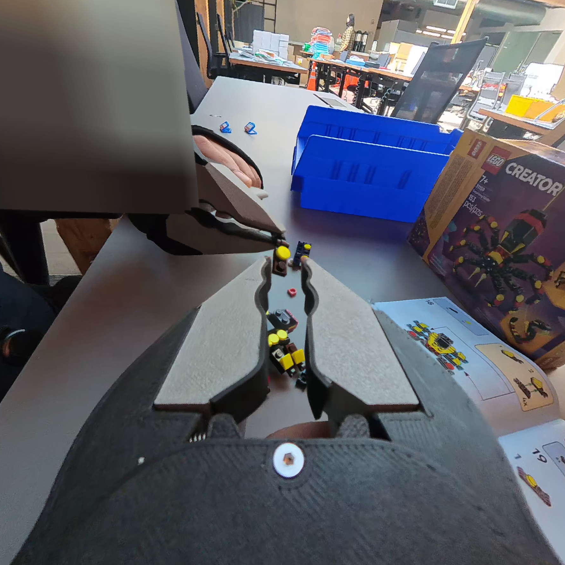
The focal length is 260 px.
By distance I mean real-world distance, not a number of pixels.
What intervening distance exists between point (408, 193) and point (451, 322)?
204mm

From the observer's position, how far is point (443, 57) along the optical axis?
1237mm

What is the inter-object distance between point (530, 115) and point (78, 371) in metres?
2.711

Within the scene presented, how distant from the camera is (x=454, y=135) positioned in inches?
18.43

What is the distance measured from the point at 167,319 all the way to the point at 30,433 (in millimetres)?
100

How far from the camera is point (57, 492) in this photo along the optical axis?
4.9 centimetres

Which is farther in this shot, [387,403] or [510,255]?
[510,255]

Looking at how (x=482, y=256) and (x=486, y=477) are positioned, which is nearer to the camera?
(x=486, y=477)

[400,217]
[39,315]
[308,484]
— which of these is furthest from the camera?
[400,217]

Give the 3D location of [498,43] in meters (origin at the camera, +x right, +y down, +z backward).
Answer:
(4.129, -4.567, -4.850)

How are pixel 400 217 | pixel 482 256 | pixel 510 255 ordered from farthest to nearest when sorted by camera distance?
pixel 400 217 > pixel 482 256 > pixel 510 255

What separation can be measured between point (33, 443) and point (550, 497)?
0.980 feet

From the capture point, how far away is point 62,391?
0.548 feet

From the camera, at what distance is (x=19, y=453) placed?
14.2 centimetres

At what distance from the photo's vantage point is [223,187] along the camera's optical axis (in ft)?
0.516

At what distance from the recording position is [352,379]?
6.9cm

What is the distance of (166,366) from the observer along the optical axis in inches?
2.89

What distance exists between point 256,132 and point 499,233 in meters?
0.613

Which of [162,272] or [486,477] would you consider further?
[162,272]

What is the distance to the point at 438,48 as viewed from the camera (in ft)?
4.245

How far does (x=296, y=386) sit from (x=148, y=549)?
15.3cm

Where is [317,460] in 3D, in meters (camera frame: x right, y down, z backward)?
(0.007, 0.035, -0.049)

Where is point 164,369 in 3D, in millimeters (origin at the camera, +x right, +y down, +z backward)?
(-33, 24, -72)
